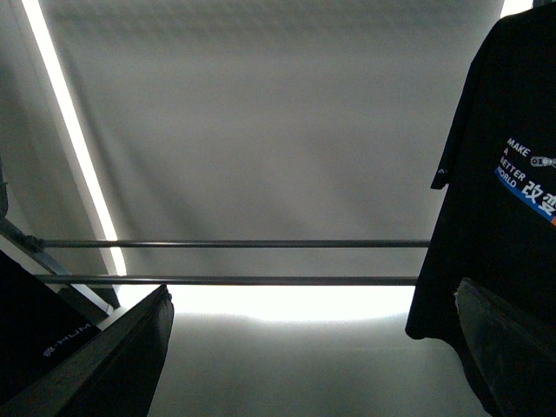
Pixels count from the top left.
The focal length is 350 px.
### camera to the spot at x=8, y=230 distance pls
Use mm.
Somewhere near 1018 mm.

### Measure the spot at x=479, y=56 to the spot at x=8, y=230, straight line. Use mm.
Somewhere around 1270 mm.

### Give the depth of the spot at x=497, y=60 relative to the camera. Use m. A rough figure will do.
0.57 m from the camera.

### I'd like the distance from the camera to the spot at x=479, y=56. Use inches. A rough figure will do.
Its depth is about 23 in.

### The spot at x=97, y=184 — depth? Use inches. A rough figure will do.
The camera is 56 in from the spot at x=97, y=184.

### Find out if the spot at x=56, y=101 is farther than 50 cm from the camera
Yes

